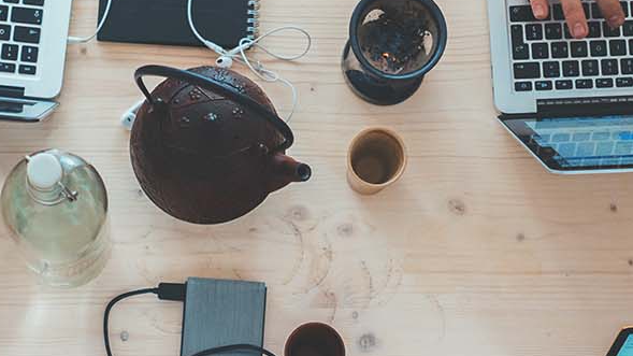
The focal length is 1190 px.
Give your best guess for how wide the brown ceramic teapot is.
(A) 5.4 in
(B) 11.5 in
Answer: A
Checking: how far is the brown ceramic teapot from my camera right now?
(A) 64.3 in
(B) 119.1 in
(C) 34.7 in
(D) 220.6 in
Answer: C
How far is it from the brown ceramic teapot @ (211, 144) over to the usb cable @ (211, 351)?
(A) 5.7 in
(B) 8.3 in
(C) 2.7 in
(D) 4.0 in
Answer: B
